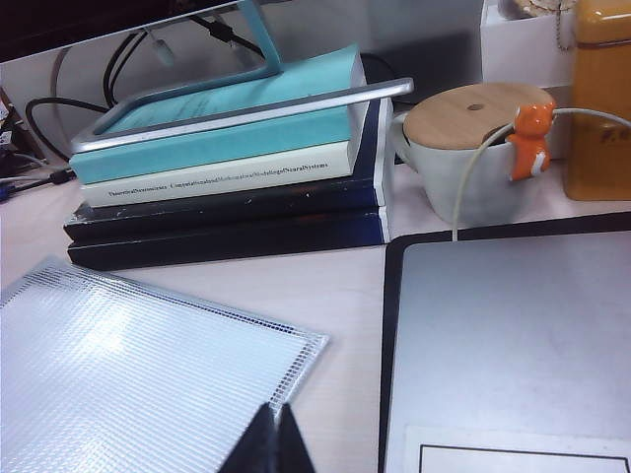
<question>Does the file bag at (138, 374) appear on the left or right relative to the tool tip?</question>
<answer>left</answer>
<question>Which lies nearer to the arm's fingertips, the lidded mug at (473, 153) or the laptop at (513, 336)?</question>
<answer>laptop</answer>
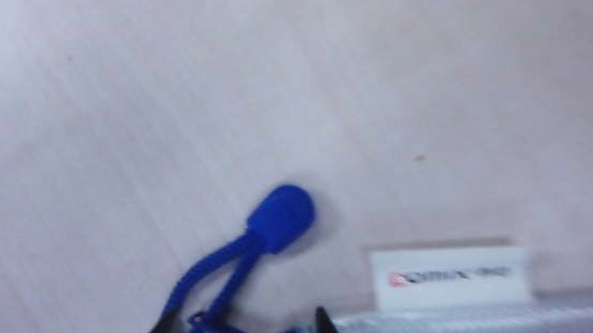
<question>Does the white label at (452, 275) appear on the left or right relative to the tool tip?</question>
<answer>right</answer>
